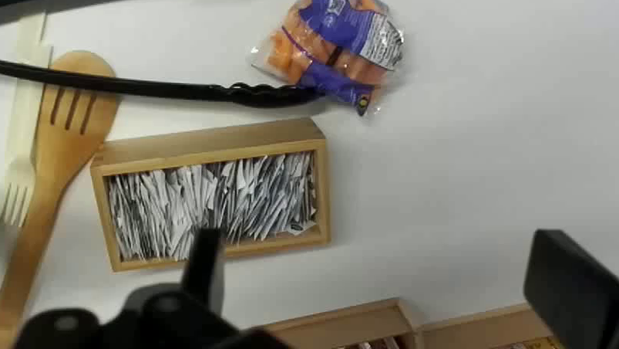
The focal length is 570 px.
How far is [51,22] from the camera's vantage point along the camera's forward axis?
16.50 inches

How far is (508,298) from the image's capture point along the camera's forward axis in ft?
1.966

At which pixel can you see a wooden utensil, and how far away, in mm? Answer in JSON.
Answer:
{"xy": [29, 257], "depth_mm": 479}

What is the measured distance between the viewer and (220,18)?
44.3cm

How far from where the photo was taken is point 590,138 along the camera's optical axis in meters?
0.548

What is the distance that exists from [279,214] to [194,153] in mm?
86

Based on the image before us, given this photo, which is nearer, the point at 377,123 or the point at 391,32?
the point at 391,32

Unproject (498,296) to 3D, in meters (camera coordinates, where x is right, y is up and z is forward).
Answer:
(0.194, -0.127, 0.596)

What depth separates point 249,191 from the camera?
437 mm

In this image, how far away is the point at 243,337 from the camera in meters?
0.097

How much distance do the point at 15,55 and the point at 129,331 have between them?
38.4 cm

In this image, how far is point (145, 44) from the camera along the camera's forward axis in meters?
0.438

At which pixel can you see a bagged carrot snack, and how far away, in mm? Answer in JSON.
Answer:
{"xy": [344, 44], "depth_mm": 441}

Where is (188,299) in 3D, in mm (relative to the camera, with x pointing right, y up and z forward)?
(-26, -26, 118)

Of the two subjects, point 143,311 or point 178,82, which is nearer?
point 143,311

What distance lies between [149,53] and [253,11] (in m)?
0.088

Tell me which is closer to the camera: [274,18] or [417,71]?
[274,18]

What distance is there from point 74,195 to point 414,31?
317mm

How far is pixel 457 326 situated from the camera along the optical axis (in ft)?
1.917
